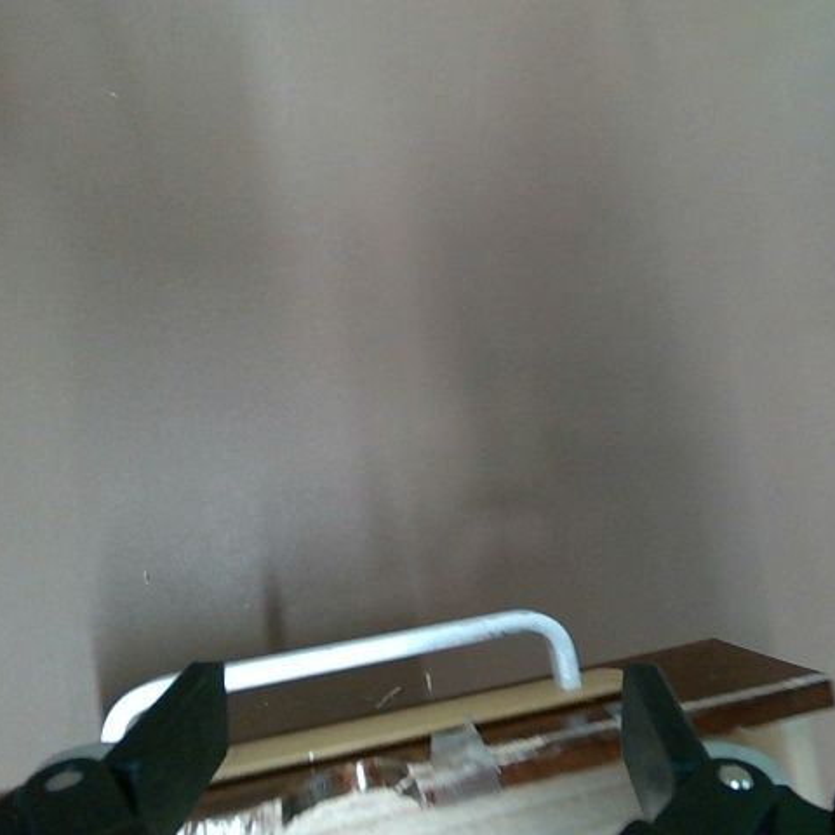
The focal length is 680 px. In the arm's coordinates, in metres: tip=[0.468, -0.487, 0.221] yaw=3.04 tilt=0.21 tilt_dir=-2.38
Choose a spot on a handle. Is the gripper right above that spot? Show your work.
Handle: at (414, 639)
Going straight down, the gripper lands at: (396, 562)
Offset right in the picture ~ 0.006 m
Offset up in the picture ~ -0.029 m
Picture right, in the arm's axes = (cos(yaw), sin(yaw)) = (cos(3.04), sin(3.04)) = (-0.995, 0.101)
Picture up, in the arm's axes = (-sin(yaw), cos(yaw)) = (-0.101, -0.995)
Move = offset right * picture right + offset up * picture up = 0.006 * (-0.995, 0.101) + (-0.029) * (-0.101, -0.995) = (-0.003, 0.029) m
New position = tip + move = (0.468, -0.487) + (-0.003, 0.029) = (0.465, -0.458) m
Length of the move = sqrt((-0.003)**2 + 0.029**2) = 0.029 m
Lined up (within 0.02 m)? 0.029 >= 0.02, so no
